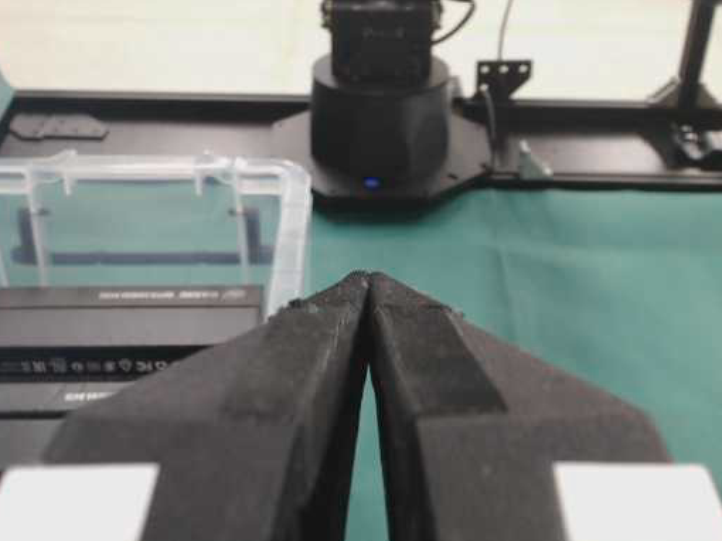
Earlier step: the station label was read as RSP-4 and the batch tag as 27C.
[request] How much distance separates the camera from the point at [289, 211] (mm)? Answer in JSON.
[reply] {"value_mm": 475}
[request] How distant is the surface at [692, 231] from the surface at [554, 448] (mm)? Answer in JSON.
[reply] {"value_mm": 727}
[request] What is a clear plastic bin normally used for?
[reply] Storing or holding small items
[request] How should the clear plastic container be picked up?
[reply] Grip it gently by a side wall or the rim so the thin plastic doesn't bend or crack.
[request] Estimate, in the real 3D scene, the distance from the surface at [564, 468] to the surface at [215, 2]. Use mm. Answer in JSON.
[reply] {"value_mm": 2708}
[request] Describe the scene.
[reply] A dark gripper points over a work surface covered in green cloth, with a clear plastic container and black items with printed labels on the left. At the back, a round black robot base with a small blue light is mounted on a dark metal frame.
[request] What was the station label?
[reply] The station label was RSP-4.
